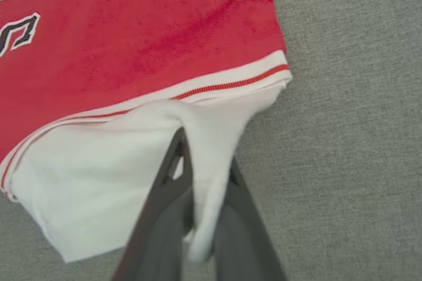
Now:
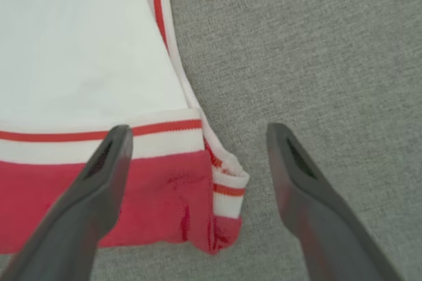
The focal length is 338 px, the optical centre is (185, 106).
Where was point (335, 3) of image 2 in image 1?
[392, 21]
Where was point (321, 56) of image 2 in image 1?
[376, 65]
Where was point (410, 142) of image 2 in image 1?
out of view
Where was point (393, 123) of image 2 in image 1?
out of view
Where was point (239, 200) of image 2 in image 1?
moved
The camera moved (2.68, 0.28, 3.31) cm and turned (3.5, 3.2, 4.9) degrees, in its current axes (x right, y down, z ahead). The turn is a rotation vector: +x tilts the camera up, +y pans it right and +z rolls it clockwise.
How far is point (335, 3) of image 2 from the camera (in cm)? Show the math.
Match in image 1: (392, 21)
Lens distortion: small
Corrected for the turn = (392, 21) rotated by (-3.5, -3.2, -4.9) degrees = (357, 29)
Disparity in y = 29 - 3 = 26 px
Pixels from centre = 29 - 106 = -77 px
Depth = (focal length * move down - pixels from centre * move ahead) / disparity = (338 * 0.28 - (-77) * 3.31) / 26 = (94.64 - (-254.87)) / 26 = 349.51 / 26 = 13.4 cm
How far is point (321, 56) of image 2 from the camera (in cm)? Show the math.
Match in image 1: (376, 65)
Lens distortion: small
Corrected for the turn = (376, 65) rotated by (-3.5, -3.2, -4.9) degrees = (348, 72)
Disparity in x = 348 - 321 = 27 px
Pixels from centre = 348 - 185 = 163 px
Depth = (focal length * move right - pixels from centre * move ahead) / disparity = (338 * 2.68 - 163 * 3.31) / 27 = (905.84 - 539.53) / 27 = 366.31 / 27 = 13.6 cm
